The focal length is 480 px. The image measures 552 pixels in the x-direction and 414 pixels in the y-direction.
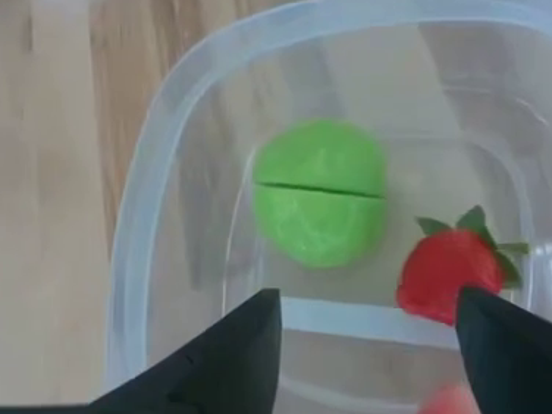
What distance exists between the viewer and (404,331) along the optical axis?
169 mm

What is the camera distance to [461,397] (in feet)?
0.46

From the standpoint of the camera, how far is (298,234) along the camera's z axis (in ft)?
0.52

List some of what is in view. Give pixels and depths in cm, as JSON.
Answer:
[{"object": "red strawberry", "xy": [455, 273], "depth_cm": 14.1}]

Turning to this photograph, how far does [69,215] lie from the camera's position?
26.3 centimetres

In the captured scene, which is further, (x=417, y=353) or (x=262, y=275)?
(x=262, y=275)

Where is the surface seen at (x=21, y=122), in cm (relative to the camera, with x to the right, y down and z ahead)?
(-15.0, -5.0, 30.0)

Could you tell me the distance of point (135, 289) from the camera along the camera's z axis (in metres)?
0.17

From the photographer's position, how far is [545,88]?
0.549 ft

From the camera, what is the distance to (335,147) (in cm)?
15.7

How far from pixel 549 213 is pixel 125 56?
0.765ft

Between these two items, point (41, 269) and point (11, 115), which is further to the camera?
point (11, 115)

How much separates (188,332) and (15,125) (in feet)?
0.59

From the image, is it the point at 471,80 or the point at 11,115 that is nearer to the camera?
the point at 471,80

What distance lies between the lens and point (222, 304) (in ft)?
0.69

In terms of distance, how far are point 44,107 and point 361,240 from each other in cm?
22.5

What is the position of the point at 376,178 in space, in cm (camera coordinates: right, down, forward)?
(3.4, -0.9, 15.5)

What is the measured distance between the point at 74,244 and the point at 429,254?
0.19 metres
